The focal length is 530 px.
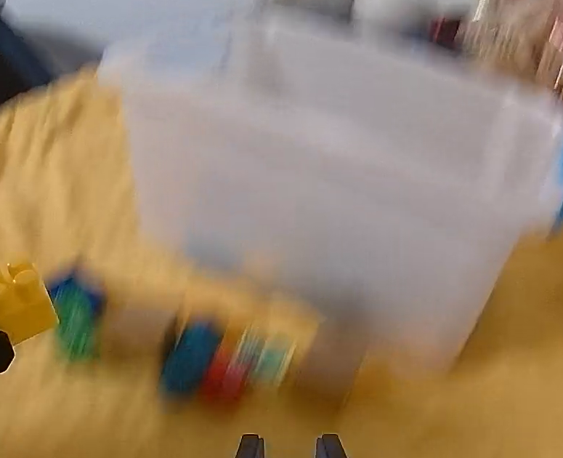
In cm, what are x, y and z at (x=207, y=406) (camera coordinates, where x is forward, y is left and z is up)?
(26.4, 3.8, -9.0)

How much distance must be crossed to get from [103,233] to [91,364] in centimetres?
13.0

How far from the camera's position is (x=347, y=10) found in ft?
2.243

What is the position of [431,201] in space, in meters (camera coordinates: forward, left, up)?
(0.245, -0.069, 0.014)

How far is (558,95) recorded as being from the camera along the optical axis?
518 millimetres

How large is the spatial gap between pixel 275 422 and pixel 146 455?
0.068 meters

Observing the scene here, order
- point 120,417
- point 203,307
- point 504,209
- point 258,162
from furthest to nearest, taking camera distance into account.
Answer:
1. point 203,307
2. point 258,162
3. point 120,417
4. point 504,209

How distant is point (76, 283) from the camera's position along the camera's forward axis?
0.298 m

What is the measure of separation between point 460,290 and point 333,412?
0.091m

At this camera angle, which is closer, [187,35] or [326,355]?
[326,355]

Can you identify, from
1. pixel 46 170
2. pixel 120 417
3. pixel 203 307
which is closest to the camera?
pixel 120 417

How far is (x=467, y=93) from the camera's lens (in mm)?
365

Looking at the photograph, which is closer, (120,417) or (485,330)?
(120,417)

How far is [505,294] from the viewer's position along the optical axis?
0.366 m

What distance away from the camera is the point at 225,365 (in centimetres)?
26.9

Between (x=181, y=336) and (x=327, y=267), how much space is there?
3.51 inches

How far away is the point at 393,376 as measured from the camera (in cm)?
29.3

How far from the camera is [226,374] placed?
0.265m

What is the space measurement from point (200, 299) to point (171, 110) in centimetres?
11.6

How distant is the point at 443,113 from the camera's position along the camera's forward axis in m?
0.381

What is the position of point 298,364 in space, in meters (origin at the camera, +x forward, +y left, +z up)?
(0.292, -0.009, -0.074)

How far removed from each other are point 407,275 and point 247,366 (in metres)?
0.095

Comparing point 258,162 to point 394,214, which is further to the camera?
point 258,162
